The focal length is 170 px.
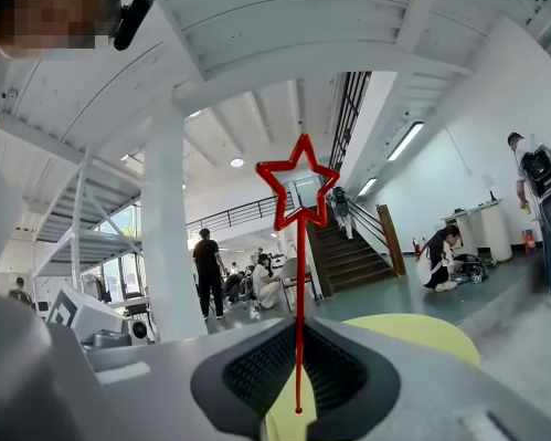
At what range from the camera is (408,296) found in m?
1.365

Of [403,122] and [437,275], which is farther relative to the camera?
[403,122]

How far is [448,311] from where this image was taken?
773mm

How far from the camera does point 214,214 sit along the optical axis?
24.298ft

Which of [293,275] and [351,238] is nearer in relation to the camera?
[293,275]

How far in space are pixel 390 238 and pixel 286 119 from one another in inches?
237.03

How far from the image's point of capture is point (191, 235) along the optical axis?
7.376 metres

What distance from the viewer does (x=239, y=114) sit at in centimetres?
560.1

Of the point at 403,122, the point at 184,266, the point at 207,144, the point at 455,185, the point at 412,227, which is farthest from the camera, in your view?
the point at 207,144

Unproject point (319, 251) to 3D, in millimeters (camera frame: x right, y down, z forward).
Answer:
(692, 487, 2519)

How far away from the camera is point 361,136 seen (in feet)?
7.939

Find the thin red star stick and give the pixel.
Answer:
(299, 290)

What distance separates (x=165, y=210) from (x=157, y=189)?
15.4 centimetres

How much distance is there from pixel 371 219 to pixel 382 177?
174.8cm

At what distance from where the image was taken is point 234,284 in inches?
153.28

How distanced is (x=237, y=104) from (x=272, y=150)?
268.7cm

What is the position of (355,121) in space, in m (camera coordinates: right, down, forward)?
(1.470, -1.984, 2.779)

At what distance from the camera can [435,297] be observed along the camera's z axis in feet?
3.460
